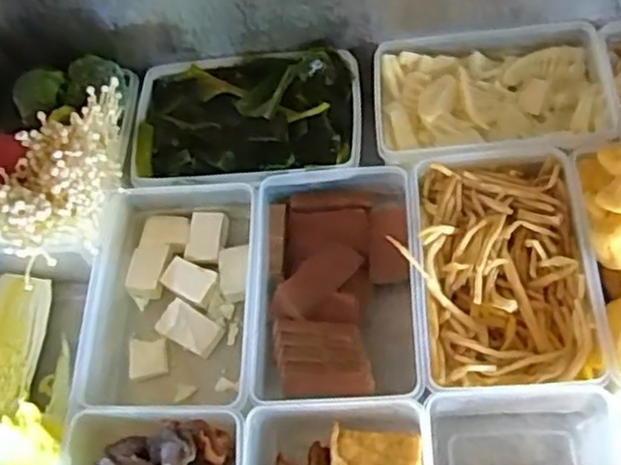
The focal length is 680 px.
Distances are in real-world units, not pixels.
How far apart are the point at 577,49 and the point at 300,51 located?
24.0 cm

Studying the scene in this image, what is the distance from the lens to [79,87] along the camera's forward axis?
59.6 cm

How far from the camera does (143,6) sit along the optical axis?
0.573 m

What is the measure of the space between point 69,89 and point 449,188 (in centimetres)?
33.7

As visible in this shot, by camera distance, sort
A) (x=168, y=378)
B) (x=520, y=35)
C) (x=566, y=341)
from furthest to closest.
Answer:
(x=520, y=35) → (x=168, y=378) → (x=566, y=341)

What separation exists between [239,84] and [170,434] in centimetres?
31.8

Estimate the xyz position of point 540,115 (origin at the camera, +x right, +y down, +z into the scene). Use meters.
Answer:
(0.196, -0.100, 0.583)

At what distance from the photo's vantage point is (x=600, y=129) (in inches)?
21.45

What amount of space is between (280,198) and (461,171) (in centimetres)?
14.9

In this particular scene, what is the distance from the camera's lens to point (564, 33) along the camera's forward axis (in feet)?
1.945

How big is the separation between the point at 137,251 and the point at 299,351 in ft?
0.565

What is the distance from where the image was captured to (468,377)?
470mm

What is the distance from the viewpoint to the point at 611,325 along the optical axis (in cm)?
45.7

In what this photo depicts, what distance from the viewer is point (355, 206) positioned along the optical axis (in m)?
0.571

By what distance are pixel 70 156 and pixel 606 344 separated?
40.5 cm

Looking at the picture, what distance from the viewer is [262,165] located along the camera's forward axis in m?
0.573

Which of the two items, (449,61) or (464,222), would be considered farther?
(449,61)

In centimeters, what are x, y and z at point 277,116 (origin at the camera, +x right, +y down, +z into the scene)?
(-2.8, -10.0, 58.9)

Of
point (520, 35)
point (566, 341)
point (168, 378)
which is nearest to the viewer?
point (566, 341)

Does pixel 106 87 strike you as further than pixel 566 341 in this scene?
Yes

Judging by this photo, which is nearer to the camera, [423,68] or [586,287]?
[586,287]

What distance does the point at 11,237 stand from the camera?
49.8cm

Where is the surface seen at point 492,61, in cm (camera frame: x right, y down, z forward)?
(16.2, -15.3, 60.8)
